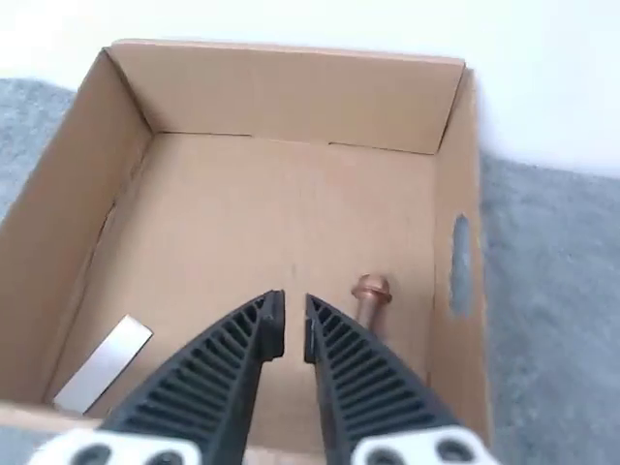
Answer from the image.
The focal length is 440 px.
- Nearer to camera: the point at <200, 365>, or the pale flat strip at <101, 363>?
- the point at <200, 365>
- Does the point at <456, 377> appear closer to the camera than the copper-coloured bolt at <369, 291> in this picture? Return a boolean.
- true
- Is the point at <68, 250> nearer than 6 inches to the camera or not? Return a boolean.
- false
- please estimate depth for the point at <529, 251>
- about 9.5 inches
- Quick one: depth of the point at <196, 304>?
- about 9.0 inches
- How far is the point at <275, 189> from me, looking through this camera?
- about 10.3 inches
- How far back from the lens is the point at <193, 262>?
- about 9.5 inches
